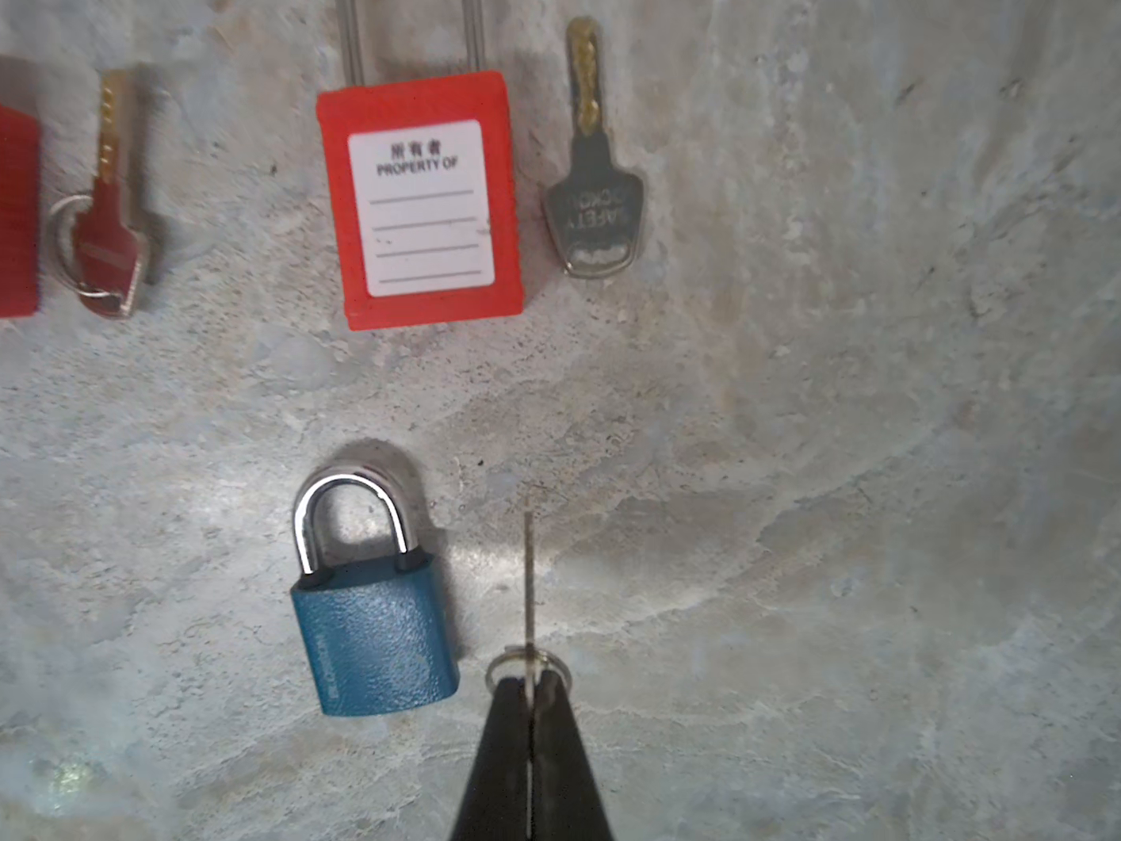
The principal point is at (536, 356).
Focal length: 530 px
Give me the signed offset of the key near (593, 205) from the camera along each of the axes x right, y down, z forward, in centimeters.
(1.8, -4.3, 12.6)
